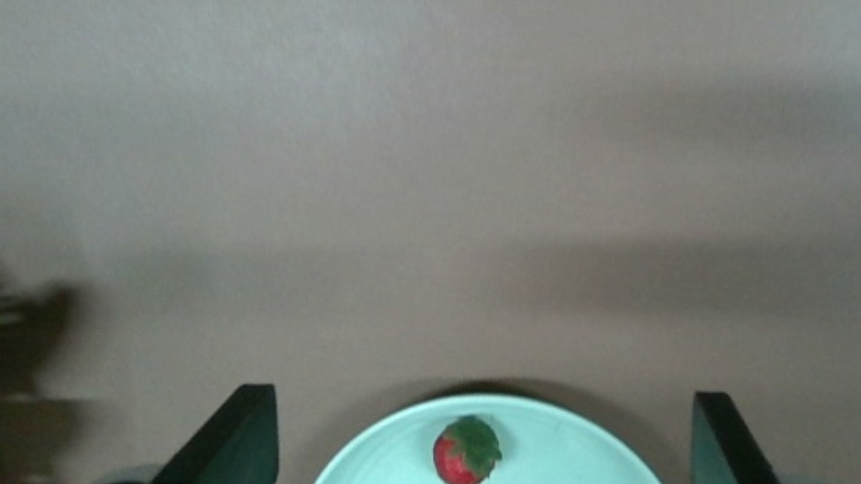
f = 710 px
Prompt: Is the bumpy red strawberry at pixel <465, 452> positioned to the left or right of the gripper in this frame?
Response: left

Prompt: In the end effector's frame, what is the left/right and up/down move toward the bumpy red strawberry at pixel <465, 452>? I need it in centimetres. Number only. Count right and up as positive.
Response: (-2.1, -8.8)

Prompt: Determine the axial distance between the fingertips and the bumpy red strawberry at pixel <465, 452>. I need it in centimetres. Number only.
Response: 16.1

